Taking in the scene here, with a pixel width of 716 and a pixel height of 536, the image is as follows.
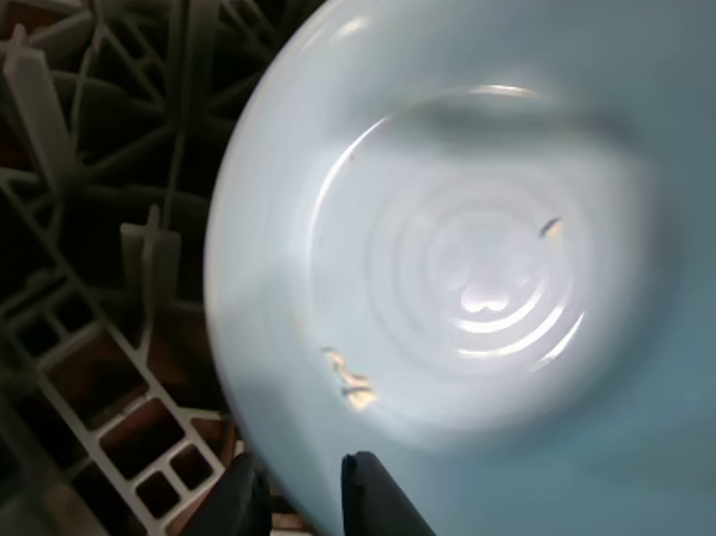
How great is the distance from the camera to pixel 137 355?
183mm

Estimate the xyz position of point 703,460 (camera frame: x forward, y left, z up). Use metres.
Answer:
(0.128, -0.076, -0.043)

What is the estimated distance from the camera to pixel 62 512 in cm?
10.8

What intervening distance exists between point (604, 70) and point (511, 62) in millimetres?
20

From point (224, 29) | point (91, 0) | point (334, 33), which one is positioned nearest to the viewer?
point (334, 33)

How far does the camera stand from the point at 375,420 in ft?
0.414

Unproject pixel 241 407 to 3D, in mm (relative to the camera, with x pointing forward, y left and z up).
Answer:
(93, 20, -24)

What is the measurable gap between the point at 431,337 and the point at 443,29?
0.068 m

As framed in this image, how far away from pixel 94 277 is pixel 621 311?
0.166 m

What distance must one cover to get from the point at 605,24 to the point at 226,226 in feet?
0.280

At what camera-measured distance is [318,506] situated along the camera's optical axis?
0.310 ft

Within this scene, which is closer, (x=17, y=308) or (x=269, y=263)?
(x=269, y=263)

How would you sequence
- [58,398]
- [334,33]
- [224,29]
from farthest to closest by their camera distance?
[224,29] > [58,398] > [334,33]

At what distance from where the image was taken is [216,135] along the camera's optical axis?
0.711ft

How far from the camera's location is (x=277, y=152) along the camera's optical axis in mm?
103

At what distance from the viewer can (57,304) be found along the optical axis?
0.588 ft

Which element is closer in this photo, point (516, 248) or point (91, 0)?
point (516, 248)

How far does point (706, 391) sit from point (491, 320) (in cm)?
5.0

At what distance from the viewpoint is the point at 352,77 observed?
0.354 feet

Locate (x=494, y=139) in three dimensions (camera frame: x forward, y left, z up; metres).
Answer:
(0.133, -0.031, 0.030)

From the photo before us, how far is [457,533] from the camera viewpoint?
119 millimetres

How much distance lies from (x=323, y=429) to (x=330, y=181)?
5.2cm

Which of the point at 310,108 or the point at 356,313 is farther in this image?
the point at 356,313
